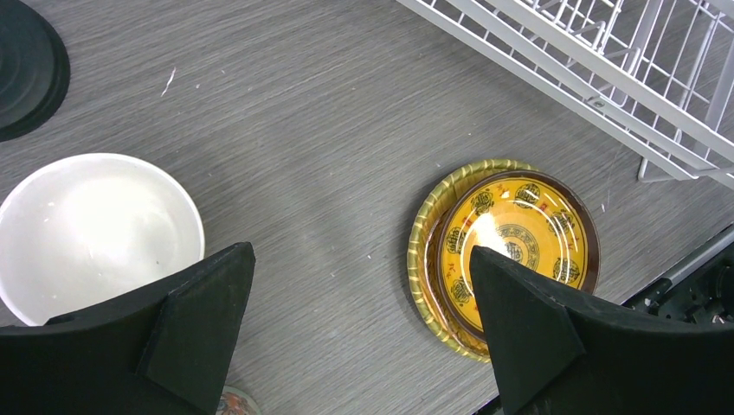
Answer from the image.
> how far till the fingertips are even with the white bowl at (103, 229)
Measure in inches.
3.1 inches.
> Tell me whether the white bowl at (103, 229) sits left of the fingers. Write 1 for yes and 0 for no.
1
